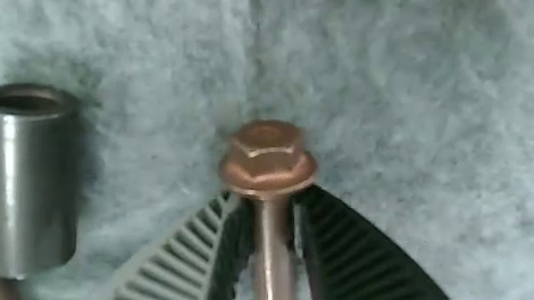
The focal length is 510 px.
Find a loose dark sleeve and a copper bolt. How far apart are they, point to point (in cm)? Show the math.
Loose dark sleeve: pixel (23, 175), depth ~ 10.6 cm
Copper bolt: pixel (268, 163), depth ~ 10.9 cm
Difference across the image ~ 5.0 cm
Depth difference = 10.9 - 10.6 = 0.3 cm
Distance = sqrt(difference across the image**2 + depth difference**2) = sqrt(5.0**2 + 0.3**2) = 5.0 cm
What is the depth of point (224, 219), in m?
0.11
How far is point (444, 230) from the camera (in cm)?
13.0
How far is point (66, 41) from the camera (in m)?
0.11
